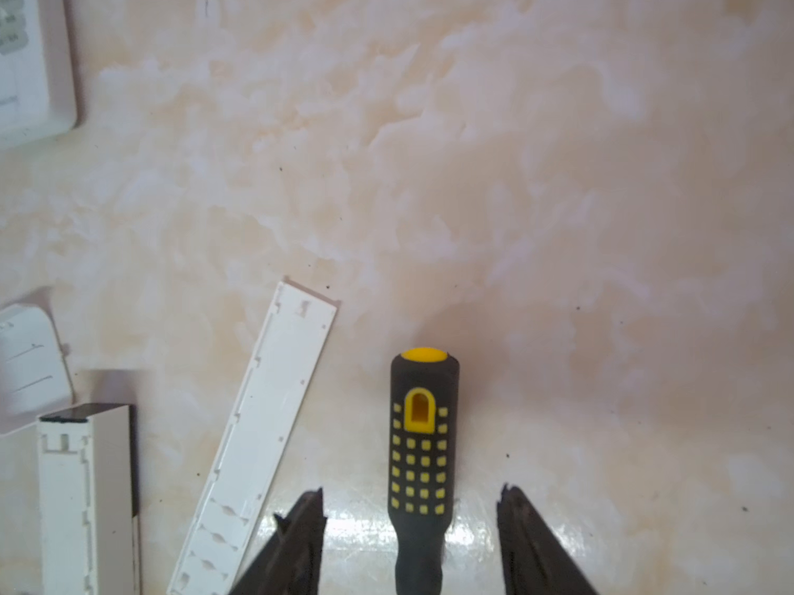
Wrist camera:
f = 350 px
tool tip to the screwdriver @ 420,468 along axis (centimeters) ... 2.6
